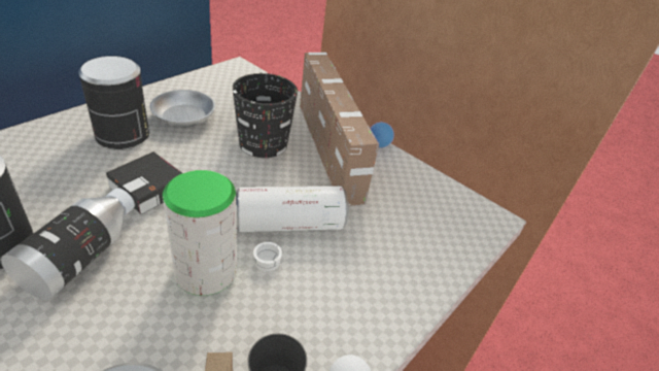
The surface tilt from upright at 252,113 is 5°.
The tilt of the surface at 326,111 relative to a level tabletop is 89°.
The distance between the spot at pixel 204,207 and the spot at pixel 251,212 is 11.9 cm.
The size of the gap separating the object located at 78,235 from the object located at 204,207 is 6.8 cm.
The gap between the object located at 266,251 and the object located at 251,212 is 1.9 cm.
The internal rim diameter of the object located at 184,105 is 9.3 cm.
